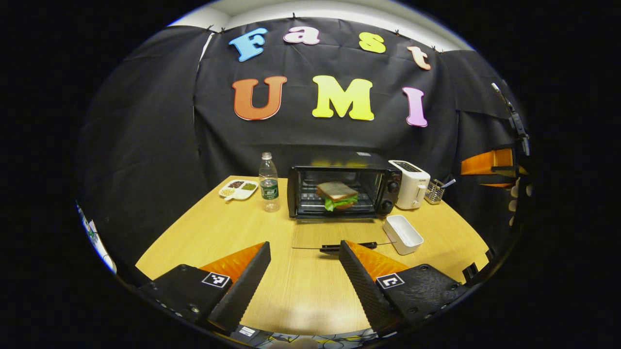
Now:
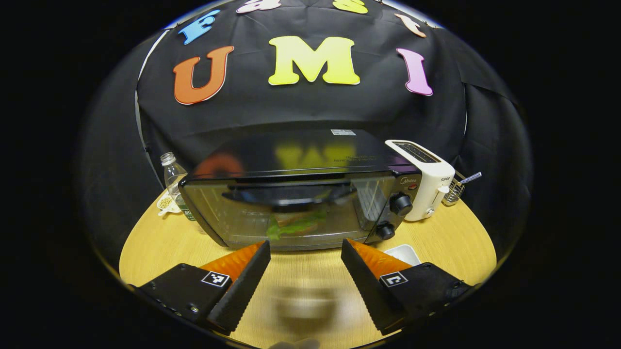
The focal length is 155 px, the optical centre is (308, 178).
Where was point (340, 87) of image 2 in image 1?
[360, 122]
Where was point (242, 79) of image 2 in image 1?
[293, 108]
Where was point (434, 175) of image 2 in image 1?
[414, 177]
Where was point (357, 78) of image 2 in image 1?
[372, 115]
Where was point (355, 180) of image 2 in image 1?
[372, 173]
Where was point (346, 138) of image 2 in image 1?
[363, 158]
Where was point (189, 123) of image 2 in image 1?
[245, 135]
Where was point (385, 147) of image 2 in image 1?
[388, 163]
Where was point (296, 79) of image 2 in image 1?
[331, 114]
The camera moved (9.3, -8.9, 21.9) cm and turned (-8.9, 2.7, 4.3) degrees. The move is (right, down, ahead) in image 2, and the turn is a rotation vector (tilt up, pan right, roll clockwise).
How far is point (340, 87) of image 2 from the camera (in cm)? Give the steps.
Match in image 1: (360, 122)
Lens distortion: too large to triangulate
Depth by eye ≈ 45.2 cm
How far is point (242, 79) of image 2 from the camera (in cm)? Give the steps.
Match in image 1: (293, 108)
Lens distortion: too large to triangulate
Depth by eye ≈ 39.5 cm
